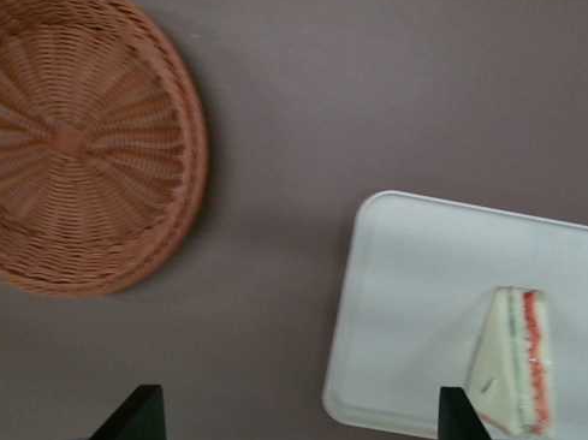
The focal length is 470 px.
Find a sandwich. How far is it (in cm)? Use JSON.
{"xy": [521, 360], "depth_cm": 44.5}
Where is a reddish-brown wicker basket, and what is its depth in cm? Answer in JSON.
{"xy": [67, 129], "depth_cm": 45.4}
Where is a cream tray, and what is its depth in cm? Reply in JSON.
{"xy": [415, 307], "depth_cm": 49.6}
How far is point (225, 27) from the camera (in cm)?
44.0
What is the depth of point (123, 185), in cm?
46.5
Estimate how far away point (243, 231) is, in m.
0.485
